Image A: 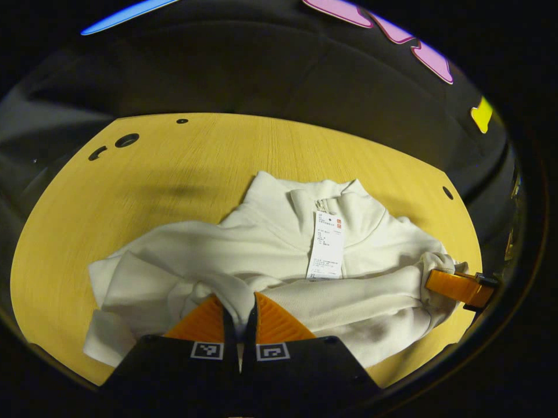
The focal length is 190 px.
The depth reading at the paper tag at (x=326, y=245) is 0.20 m.
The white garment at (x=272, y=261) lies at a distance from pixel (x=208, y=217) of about 0.09 m.
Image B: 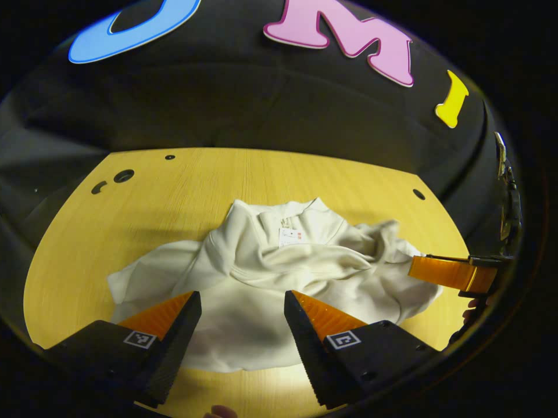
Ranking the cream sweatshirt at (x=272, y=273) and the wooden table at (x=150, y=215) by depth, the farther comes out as the wooden table.
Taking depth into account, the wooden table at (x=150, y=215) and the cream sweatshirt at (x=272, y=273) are 0.24 m apart.
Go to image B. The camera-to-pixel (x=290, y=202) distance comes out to 0.33 m.
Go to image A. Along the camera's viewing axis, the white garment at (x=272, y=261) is 0.18 m out.
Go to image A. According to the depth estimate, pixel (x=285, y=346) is 0.06 m from the camera.
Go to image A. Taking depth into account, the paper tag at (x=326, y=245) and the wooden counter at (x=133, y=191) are 0.27 m apart.
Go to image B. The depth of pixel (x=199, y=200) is 0.31 m.
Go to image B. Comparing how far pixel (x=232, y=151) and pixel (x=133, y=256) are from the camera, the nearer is pixel (x=133, y=256).
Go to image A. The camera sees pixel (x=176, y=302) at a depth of 0.12 m.
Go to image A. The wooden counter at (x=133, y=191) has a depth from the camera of 0.20 m.
